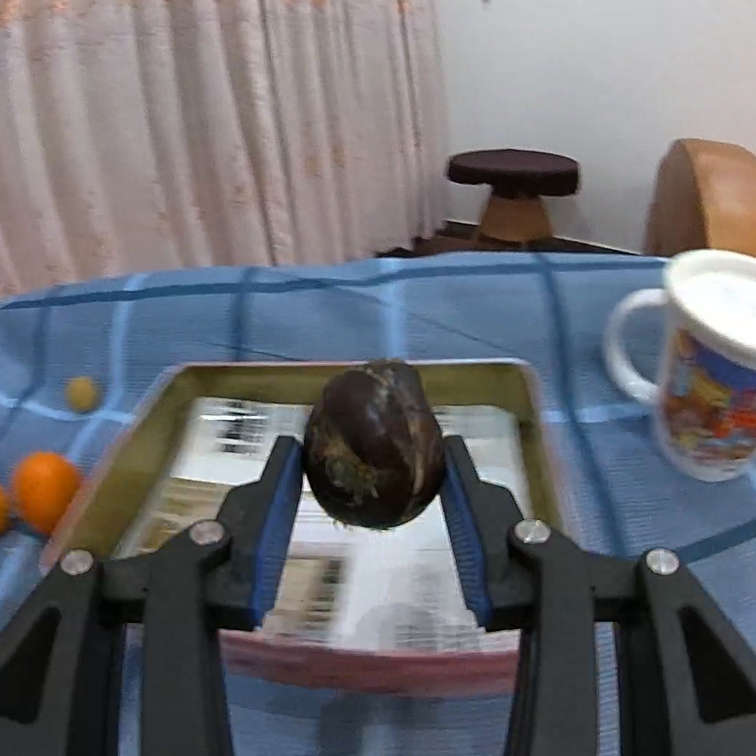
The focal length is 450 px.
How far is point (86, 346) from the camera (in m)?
0.314
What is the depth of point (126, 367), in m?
0.303
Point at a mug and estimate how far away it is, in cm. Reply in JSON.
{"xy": [748, 330], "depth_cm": 13.8}
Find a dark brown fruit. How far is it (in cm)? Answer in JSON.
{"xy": [372, 448], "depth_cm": 10.1}
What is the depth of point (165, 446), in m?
0.233
